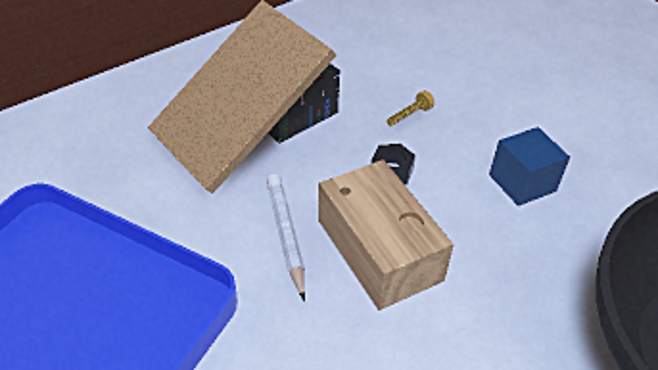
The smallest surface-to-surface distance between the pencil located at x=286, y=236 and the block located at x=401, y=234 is 1.6 centimetres.
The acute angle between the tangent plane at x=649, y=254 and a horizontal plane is 47°.
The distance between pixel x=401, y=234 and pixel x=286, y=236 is 7.0 centimetres.
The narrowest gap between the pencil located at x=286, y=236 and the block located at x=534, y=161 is 13.6 centimetres.
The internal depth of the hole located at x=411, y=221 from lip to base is 0.4 centimetres.
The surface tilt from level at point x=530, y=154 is 1°.
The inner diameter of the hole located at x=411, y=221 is 1.4 centimetres.
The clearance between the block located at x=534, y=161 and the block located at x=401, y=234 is 7.5 centimetres.
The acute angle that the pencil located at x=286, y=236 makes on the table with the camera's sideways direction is 77°.
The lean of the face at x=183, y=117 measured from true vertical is 58°.
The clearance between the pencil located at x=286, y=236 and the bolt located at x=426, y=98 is 9.1 centimetres.
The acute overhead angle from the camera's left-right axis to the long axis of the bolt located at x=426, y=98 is 42°.
